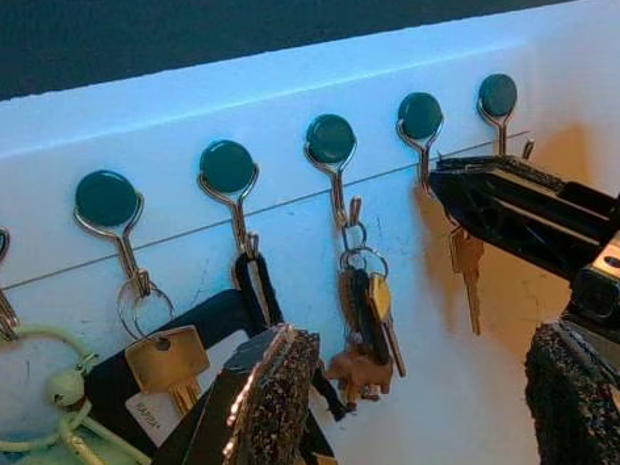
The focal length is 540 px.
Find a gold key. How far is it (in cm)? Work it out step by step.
Location: (166, 363)
Endpoints: (141, 387), (207, 358)
Size in pixels = sqrt((207 - 141)**2 + (387 - 358)**2) = 72 px
Actual size ~ 2.5 cm
Depth = focal length * actual size / size in pixels = 540 * 2.5 / 72 = 18.8 cm
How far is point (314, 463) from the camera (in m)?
0.234
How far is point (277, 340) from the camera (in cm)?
10.2
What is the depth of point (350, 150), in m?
0.214
